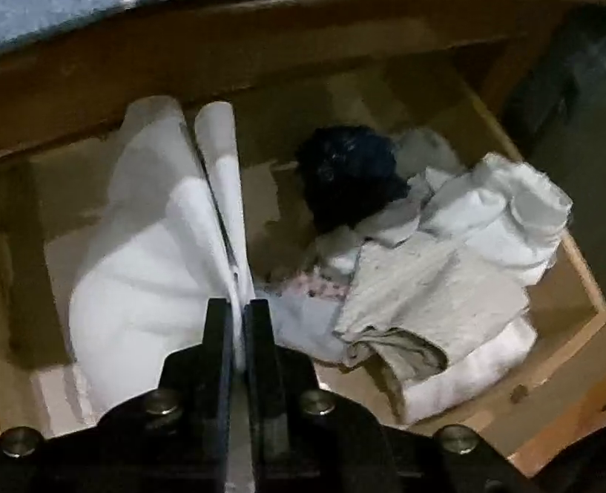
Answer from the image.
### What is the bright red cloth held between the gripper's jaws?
The cloth held between the gripper's jaws is white, not bright red.

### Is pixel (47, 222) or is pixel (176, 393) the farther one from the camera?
pixel (47, 222)

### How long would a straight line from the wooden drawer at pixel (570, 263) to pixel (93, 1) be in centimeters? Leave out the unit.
31.2

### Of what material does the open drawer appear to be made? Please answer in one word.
Wood

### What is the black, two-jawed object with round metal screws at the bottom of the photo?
A gripper

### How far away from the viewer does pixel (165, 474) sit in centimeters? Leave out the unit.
6.4

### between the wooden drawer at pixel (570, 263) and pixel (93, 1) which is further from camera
wooden drawer at pixel (570, 263)

